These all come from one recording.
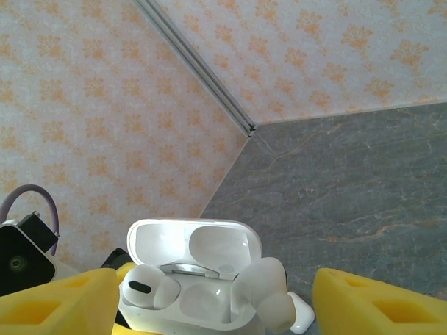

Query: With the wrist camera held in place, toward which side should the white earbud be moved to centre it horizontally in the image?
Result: right
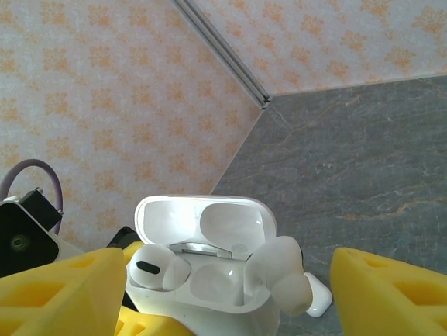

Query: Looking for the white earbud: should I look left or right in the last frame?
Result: left
